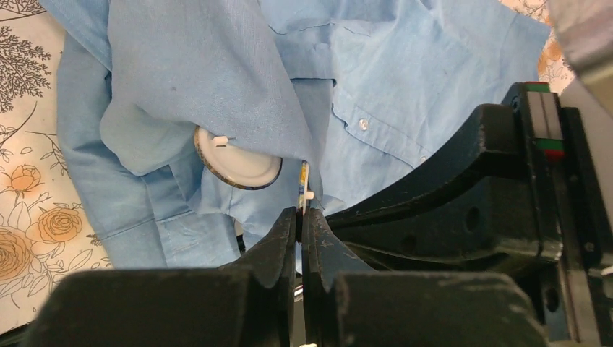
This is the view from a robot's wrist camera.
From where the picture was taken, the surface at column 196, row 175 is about 0.241 m away.
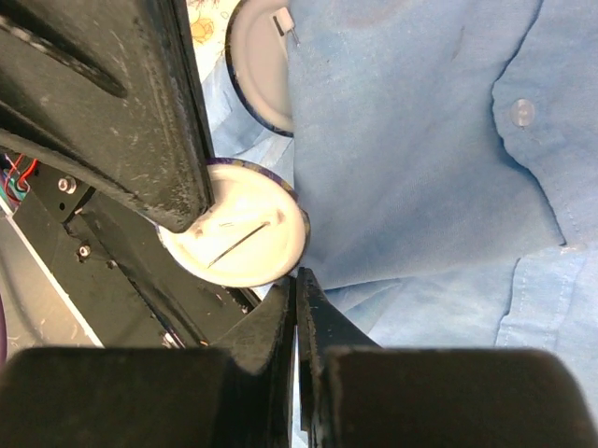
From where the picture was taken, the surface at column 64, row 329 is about 0.340 m away.
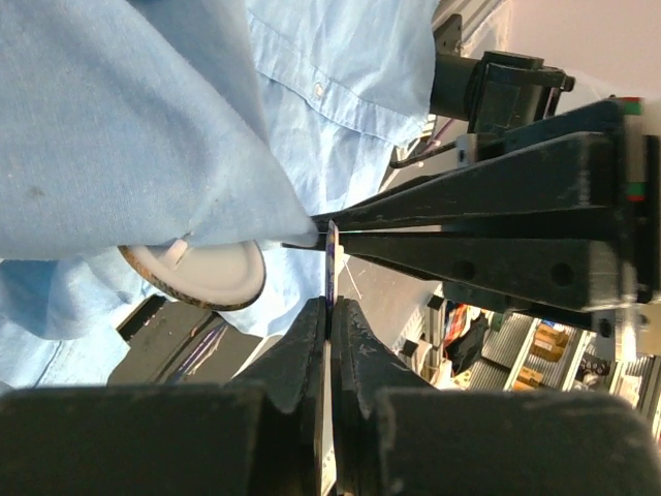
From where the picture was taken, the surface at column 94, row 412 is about 0.032 m away.
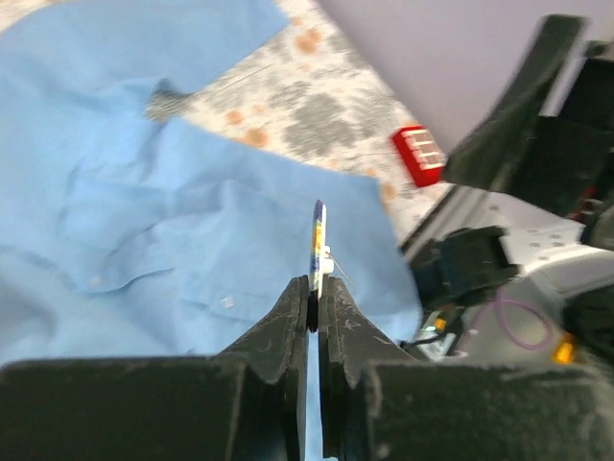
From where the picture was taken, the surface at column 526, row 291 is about 0.700 m away.
